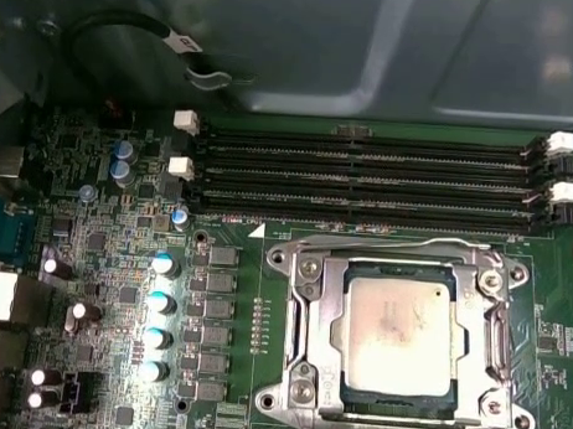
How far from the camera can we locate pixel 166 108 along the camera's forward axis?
21.7cm

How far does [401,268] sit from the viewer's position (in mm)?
194

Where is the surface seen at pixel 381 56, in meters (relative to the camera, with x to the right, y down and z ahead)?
(0.033, -0.056, 0.180)

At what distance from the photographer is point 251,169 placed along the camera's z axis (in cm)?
20.6

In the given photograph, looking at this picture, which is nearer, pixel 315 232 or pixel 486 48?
pixel 486 48

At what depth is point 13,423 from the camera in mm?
175

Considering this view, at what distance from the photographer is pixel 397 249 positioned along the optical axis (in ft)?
0.644

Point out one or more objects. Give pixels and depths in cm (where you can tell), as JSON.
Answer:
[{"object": "green motherboard", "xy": [238, 352], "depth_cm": 18.6}, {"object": "cpu cover", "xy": [495, 344], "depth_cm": 18.2}, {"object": "thin wire lever", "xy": [362, 246]}]

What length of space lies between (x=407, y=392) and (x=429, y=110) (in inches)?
4.45

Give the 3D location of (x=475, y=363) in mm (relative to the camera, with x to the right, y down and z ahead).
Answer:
(69, 55, 179)

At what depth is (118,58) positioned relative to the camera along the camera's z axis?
185 mm

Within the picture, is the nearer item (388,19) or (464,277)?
(388,19)

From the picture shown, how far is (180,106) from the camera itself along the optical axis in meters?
0.215

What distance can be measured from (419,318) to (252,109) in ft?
0.366

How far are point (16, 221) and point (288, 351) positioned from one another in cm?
12.1

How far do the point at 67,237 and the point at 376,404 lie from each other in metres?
0.140

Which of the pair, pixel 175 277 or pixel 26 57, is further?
pixel 175 277

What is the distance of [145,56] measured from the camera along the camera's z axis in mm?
184
